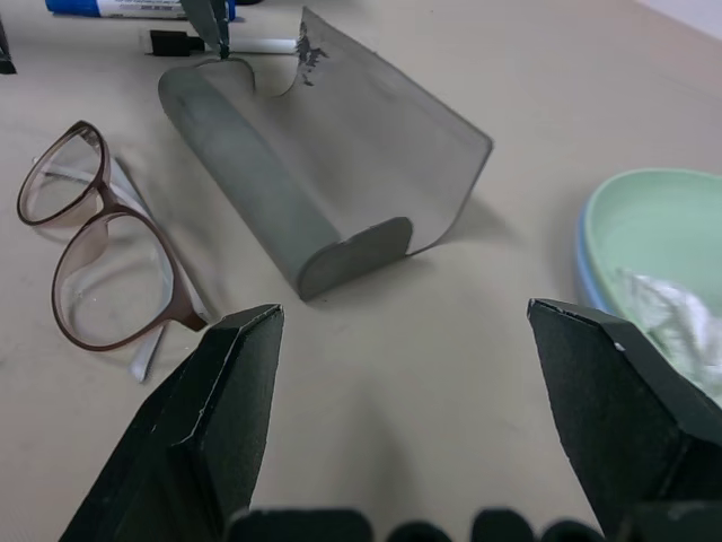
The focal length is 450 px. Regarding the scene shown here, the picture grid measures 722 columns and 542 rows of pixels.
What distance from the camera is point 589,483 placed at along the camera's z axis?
7.6 centimetres

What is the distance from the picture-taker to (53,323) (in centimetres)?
15.7

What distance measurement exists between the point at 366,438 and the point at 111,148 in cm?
18.9

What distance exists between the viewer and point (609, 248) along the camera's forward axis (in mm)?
210

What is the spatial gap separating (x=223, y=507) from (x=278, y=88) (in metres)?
0.268

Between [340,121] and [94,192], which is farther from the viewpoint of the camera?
[340,121]

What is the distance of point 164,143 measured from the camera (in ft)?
0.762

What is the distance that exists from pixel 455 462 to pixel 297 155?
167 millimetres

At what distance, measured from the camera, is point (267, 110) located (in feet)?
0.860

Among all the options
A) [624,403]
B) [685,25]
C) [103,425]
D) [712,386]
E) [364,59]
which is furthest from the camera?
[685,25]

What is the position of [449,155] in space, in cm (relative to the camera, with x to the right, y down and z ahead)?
(4.2, -5.0, 19.6)

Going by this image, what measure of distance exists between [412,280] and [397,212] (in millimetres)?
41

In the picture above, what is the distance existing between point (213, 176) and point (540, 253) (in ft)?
0.530

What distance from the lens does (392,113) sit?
8.60 inches

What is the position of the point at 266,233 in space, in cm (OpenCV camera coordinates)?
(-3.5, -1.4, 17.7)

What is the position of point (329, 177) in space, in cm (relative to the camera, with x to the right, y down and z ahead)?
(-1.2, -4.7, 22.8)

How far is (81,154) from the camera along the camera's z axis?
0.217 m

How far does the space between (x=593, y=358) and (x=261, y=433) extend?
0.203ft

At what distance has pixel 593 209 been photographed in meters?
0.197

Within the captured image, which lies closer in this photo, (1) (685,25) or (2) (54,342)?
(2) (54,342)

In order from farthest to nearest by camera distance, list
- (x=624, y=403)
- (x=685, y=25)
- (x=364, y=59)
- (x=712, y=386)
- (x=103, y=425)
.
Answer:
1. (x=685, y=25)
2. (x=364, y=59)
3. (x=712, y=386)
4. (x=103, y=425)
5. (x=624, y=403)

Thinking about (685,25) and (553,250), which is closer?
(553,250)

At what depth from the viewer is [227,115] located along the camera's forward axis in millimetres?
205
